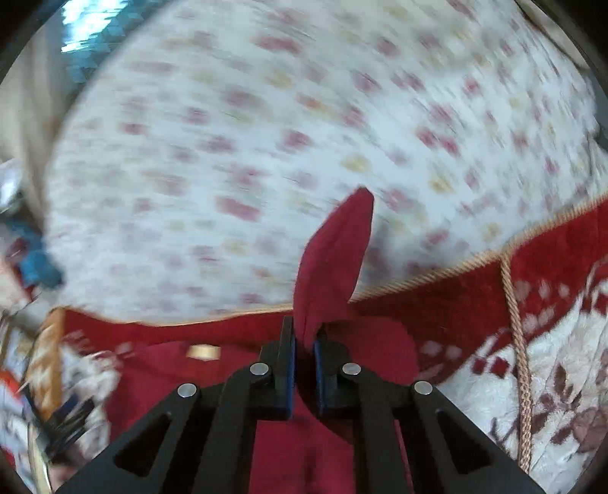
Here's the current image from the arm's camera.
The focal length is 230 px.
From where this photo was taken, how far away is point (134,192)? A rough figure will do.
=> 28 cm
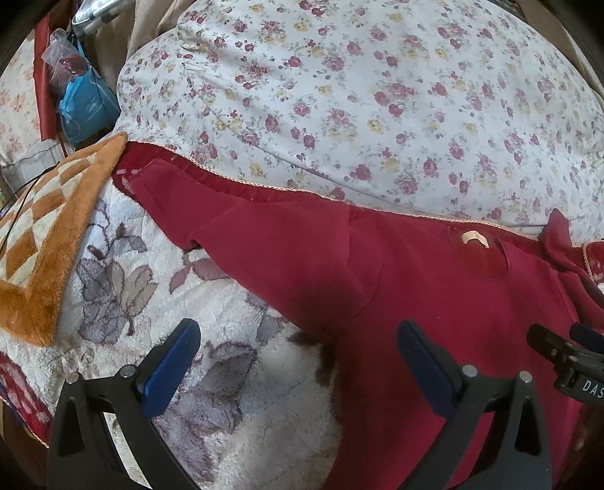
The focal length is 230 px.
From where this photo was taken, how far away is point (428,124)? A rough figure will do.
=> 28 cm
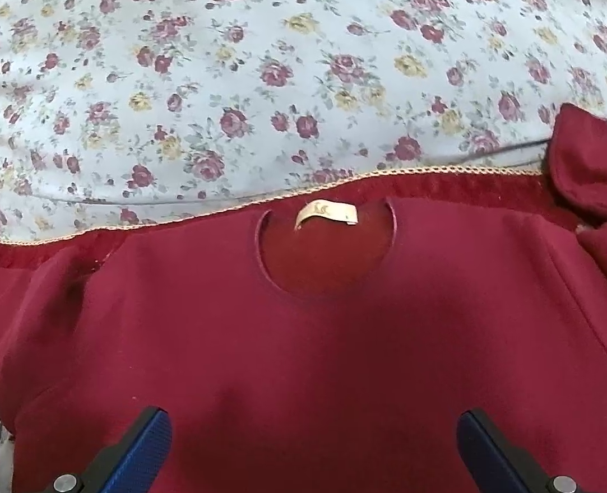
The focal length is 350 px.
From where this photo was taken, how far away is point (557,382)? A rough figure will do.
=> 12 cm
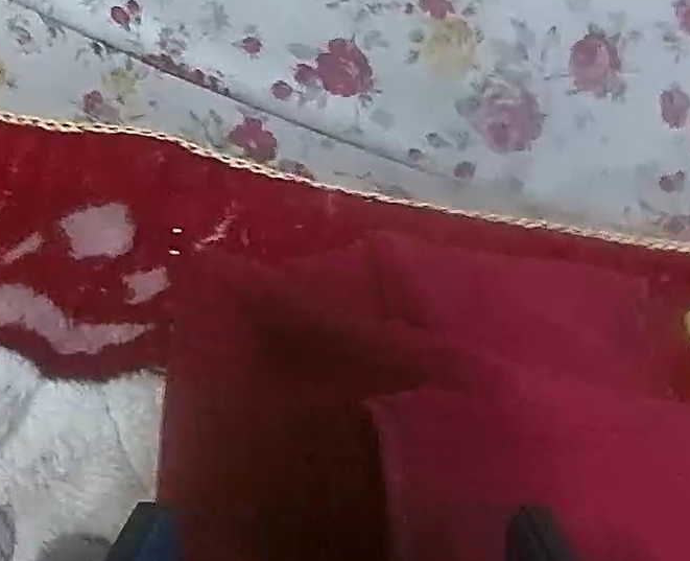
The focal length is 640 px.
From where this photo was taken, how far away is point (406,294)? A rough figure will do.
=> 20 cm
